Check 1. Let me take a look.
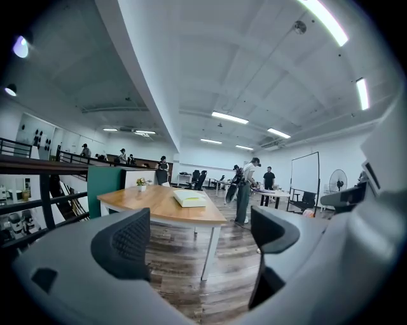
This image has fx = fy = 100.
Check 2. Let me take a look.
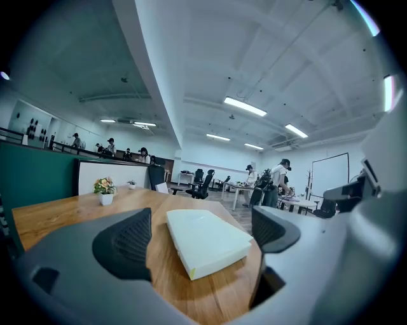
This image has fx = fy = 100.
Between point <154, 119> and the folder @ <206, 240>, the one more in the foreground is the folder @ <206, 240>.
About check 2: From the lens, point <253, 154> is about 18.2ft away.
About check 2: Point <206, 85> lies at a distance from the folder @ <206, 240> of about 11.0ft.
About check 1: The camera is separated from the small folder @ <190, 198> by 2.6ft.
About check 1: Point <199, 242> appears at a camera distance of 3.9ft.
